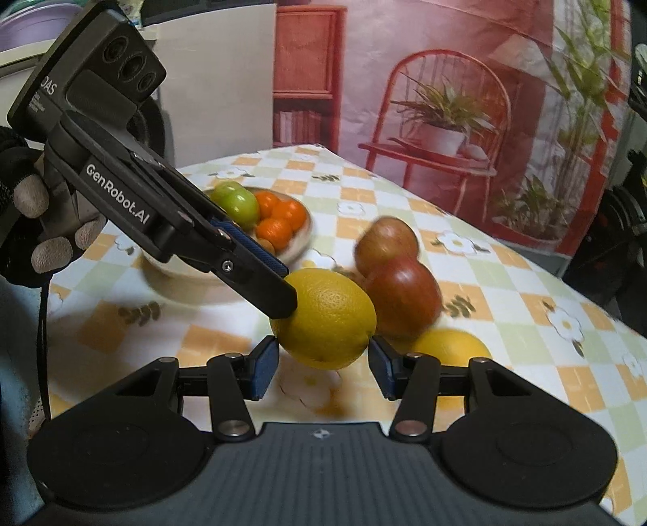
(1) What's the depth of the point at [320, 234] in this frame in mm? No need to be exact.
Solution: 357 mm.
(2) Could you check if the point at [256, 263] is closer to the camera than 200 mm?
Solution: Yep.
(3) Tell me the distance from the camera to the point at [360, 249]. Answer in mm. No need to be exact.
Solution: 276 mm.
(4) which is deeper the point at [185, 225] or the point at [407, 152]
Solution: The point at [407, 152].
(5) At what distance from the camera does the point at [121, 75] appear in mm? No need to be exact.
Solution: 122 mm.
